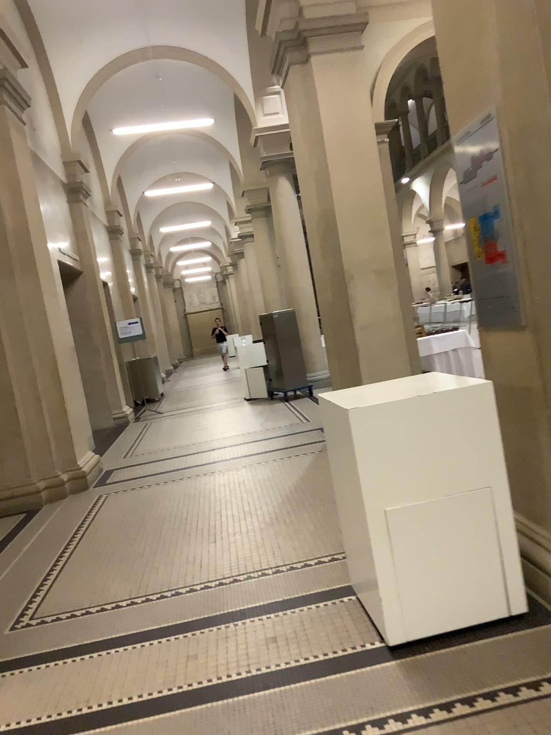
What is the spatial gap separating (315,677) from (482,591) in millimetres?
755

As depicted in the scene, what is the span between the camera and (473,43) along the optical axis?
8.26ft

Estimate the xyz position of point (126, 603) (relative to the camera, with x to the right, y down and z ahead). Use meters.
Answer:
(-0.82, 1.29, 3.31)

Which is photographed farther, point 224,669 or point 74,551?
point 74,551

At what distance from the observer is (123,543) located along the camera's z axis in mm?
4297

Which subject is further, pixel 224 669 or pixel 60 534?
pixel 60 534

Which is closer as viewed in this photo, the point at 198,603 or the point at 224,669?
the point at 224,669

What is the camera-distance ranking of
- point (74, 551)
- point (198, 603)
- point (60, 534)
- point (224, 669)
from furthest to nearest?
point (60, 534)
point (74, 551)
point (198, 603)
point (224, 669)

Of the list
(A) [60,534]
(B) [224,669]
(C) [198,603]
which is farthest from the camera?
(A) [60,534]

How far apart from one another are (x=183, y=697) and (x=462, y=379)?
1.67 meters

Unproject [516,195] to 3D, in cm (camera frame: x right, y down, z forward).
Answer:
(96, -68, 245)

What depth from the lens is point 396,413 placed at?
94.6 inches

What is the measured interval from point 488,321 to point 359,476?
0.95 metres

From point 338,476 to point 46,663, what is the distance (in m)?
1.61

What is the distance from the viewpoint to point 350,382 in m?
3.18

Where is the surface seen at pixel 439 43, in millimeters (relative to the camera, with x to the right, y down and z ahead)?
(713, -1414, 2682)

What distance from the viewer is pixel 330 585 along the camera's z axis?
10.1 feet

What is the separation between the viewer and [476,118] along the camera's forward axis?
262cm

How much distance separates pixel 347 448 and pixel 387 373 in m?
0.77

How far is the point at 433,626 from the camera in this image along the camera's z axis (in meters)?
2.47

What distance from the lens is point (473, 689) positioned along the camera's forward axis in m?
2.13

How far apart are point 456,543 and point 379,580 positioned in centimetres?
35

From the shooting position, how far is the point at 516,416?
278cm
